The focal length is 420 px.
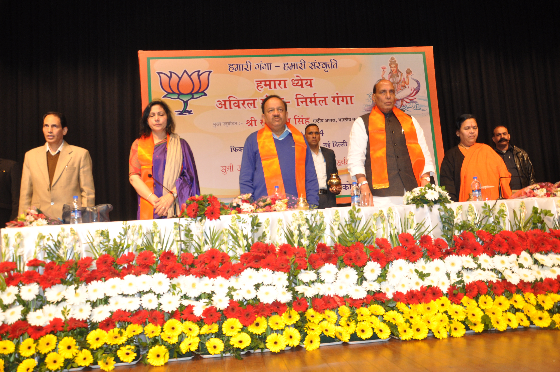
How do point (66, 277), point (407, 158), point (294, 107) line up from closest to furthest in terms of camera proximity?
1. point (66, 277)
2. point (407, 158)
3. point (294, 107)

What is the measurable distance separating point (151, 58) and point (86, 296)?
10.7ft

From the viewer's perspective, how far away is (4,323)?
6.05 ft

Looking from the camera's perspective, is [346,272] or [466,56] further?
[466,56]

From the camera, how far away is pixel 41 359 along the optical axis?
1.89m

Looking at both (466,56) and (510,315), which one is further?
(466,56)

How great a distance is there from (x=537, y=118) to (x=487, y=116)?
74 centimetres

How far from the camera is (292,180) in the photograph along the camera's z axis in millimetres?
3102

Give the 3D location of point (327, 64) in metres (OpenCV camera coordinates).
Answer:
(0.56, -1.41, 4.84)

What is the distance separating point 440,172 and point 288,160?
1.44 m

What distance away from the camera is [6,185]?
3.66 m

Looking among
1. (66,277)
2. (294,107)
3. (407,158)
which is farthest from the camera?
(294,107)

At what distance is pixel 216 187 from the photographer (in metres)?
4.47

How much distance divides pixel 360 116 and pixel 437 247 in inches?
95.4

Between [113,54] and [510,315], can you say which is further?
[113,54]

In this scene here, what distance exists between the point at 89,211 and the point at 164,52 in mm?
2745

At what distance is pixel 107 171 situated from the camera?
4660mm

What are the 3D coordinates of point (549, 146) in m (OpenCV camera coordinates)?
(3.56, -0.53, 5.50)

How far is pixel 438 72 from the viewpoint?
538cm

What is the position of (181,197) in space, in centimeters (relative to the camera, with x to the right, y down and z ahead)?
(-66, 8, 280)

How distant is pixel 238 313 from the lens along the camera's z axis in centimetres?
194

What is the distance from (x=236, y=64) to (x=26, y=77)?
2.33 m

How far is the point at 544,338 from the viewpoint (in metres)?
1.97
